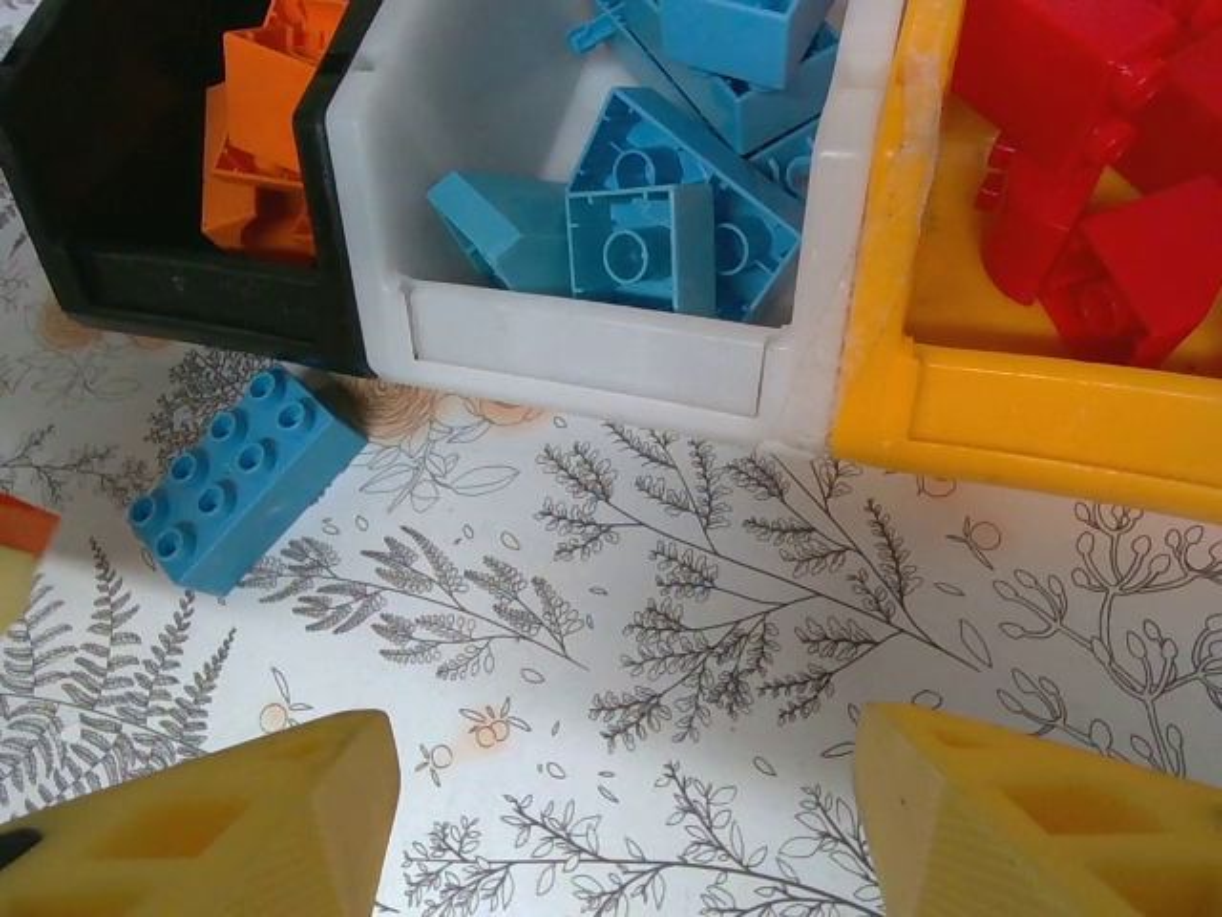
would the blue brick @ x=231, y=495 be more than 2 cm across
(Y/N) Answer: Y
